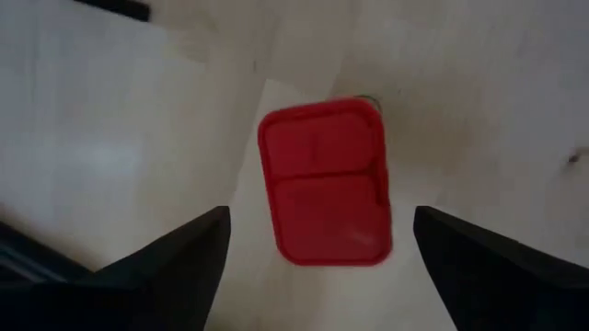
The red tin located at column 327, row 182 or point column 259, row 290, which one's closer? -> The red tin located at column 327, row 182
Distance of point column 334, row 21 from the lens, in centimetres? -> About 17.8 cm
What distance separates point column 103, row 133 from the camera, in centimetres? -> About 24.6 cm
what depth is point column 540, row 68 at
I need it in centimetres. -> About 15.6 cm
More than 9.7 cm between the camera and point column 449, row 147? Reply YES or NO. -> YES
